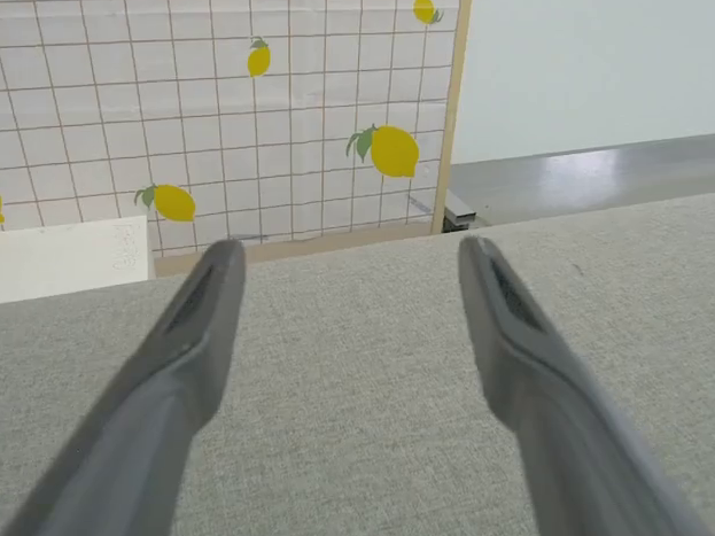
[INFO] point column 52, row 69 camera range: 63.9cm
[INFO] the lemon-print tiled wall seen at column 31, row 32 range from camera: 60.9cm
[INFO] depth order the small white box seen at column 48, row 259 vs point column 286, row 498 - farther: the small white box seen at column 48, row 259
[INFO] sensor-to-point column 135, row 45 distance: 65.7cm
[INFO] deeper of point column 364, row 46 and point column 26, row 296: point column 364, row 46
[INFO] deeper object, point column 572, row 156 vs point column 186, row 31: point column 572, row 156
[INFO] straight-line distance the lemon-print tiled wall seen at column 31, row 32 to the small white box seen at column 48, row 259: 27.8cm
